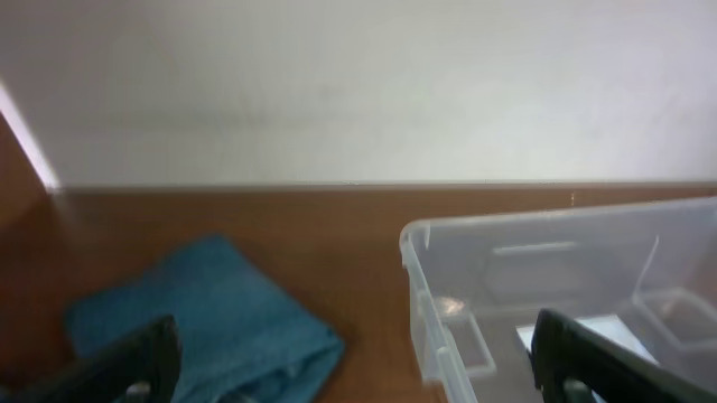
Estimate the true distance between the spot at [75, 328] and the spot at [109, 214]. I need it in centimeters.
I get 32.0 cm.
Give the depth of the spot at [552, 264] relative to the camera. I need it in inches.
Looks like 15.6 in.
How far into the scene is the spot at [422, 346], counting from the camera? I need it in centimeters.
Looks like 36.7 cm.
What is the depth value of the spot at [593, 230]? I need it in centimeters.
About 37.8 cm.
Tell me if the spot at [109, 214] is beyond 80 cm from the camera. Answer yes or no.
no
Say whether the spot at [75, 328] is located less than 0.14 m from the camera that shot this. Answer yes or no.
no
